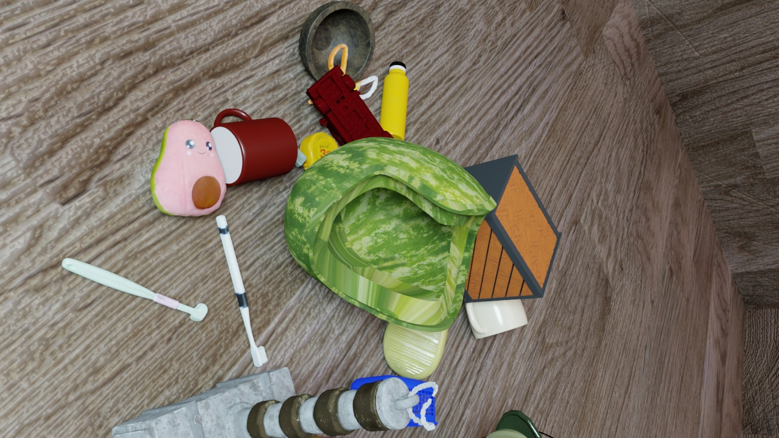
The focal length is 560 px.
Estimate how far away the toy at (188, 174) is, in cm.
62.0
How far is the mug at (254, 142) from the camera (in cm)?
68.0
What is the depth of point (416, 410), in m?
0.739
